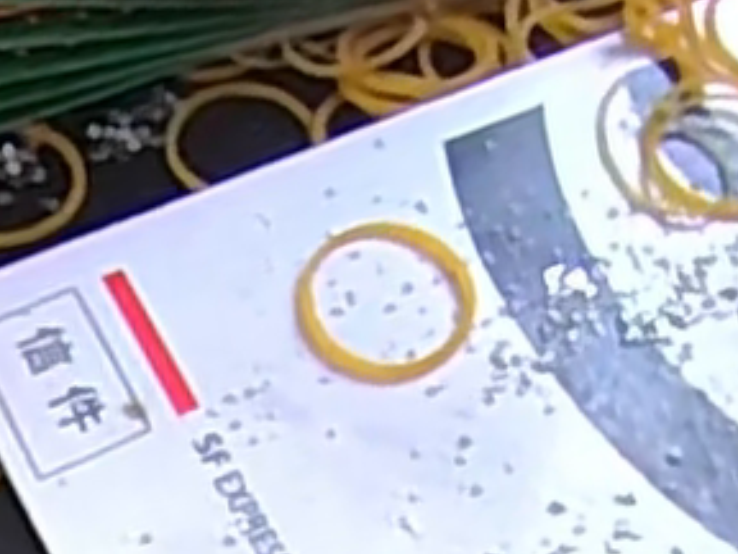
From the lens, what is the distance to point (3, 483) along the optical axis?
0.26 meters

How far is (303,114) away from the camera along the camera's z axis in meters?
0.32

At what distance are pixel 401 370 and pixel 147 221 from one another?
0.05m

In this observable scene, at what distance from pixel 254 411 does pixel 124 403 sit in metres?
0.02

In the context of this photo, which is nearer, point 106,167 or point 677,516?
point 677,516

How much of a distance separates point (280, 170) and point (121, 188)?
31 mm

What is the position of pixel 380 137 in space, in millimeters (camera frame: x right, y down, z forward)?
(2, -26, 308)

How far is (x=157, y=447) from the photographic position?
0.27m

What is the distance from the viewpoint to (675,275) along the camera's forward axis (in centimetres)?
29.8

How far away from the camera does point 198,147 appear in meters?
0.31

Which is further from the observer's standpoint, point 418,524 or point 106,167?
point 106,167

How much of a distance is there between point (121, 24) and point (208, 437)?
0.289 feet

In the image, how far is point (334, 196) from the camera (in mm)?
297

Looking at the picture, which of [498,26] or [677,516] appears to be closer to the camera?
[677,516]

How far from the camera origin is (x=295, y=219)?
0.960 feet

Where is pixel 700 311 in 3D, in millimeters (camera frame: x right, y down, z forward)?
(59, 6, 294)

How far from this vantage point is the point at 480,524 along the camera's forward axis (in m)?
0.27

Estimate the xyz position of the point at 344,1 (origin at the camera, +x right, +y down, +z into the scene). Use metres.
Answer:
(-0.005, -0.057, 0.335)

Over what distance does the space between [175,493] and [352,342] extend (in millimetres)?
41

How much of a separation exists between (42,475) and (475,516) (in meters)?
0.07

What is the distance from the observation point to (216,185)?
0.30 m
